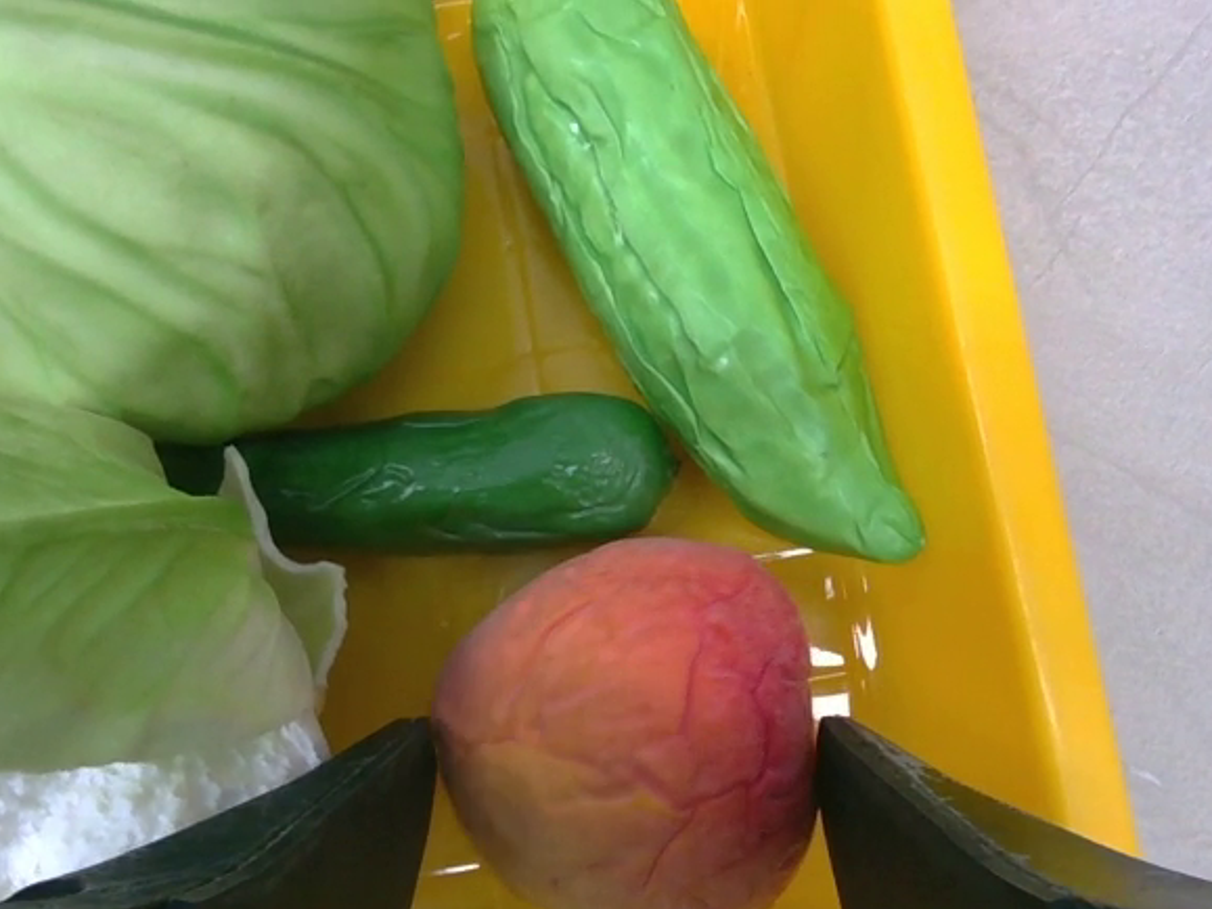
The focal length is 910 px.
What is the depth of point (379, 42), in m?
0.14
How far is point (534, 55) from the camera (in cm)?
15.7
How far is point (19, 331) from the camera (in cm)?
12.4
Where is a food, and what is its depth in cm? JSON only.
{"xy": [624, 700], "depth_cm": 11.8}
